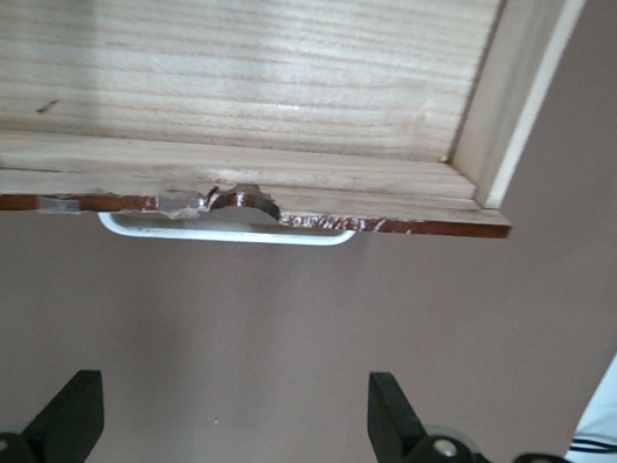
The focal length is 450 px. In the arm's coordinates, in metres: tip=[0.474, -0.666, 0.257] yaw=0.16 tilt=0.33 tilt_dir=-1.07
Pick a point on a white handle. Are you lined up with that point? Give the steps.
White handle: pixel (195, 229)
Where the gripper would land: (221, 243)
Offset right in the picture ≈ -0.016 m
Offset up in the picture ≈ 0.011 m
Picture right, in the arm's axes = (cos(yaw), sin(yaw)) = (cos(0.16), sin(0.16)) = (0.987, 0.159)
Picture up, in the arm's axes = (-sin(yaw), cos(yaw)) = (-0.159, 0.987)
Move = offset right × picture right + offset up × picture up = -0.016 × (0.987, 0.159) + 0.011 × (-0.159, 0.987) = (-0.018, 0.008) m
New position = tip + move = (0.474, -0.666) + (-0.018, 0.008) = (0.456, -0.658) m
Length of the move = √((-0.018)² + 0.008²) = 0.01970 m
Lined up (within 0.02 m)? 0.01970 < 0.02, so yes
